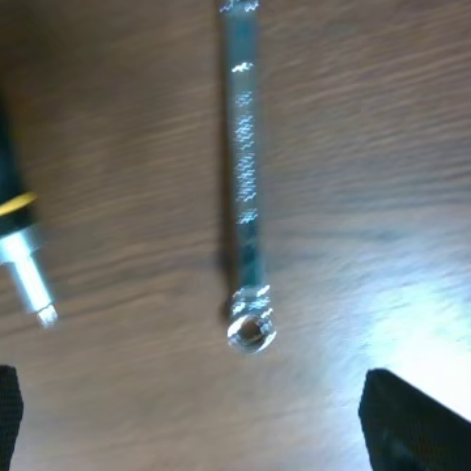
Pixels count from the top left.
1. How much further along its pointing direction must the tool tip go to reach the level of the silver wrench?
~3.5in
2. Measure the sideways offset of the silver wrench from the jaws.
right by 1.1in
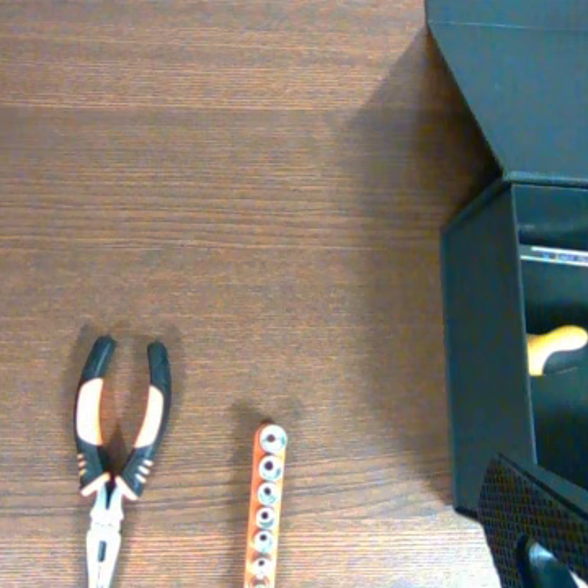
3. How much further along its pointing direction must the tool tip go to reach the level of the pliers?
~6.0in
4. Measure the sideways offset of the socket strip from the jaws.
right by 0.9in
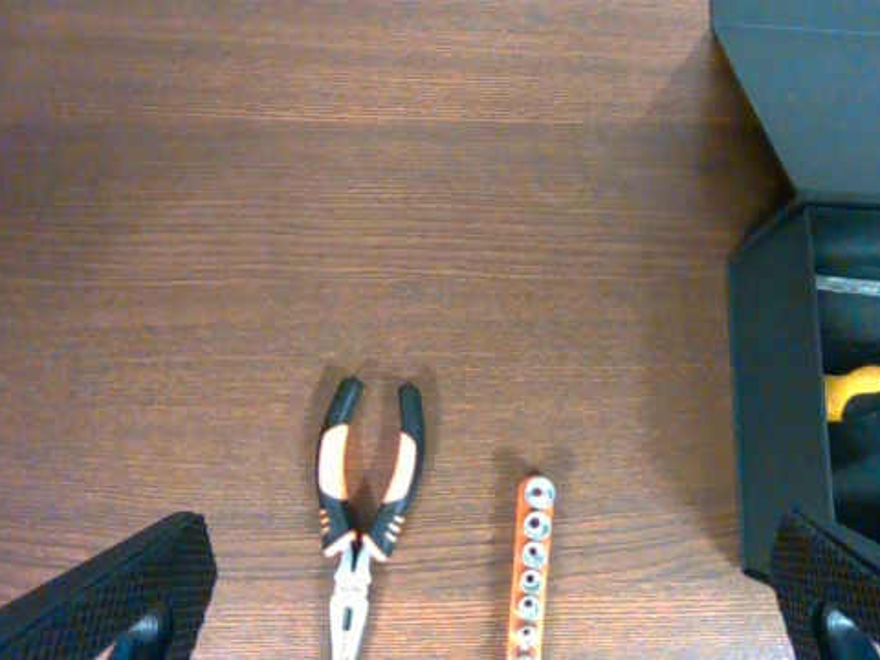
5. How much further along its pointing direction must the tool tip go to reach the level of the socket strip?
~6.7in
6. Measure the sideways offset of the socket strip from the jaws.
right by 0.9in
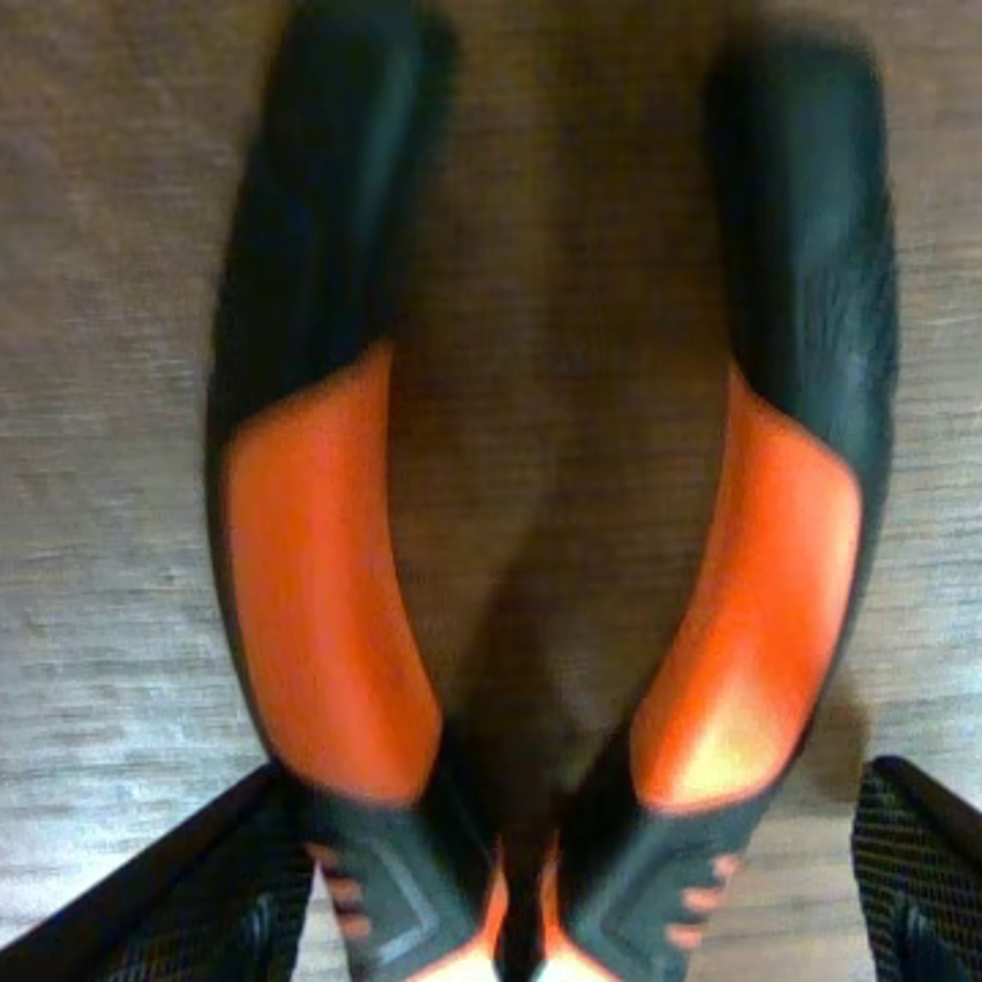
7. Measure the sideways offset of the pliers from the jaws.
right by 0.3in
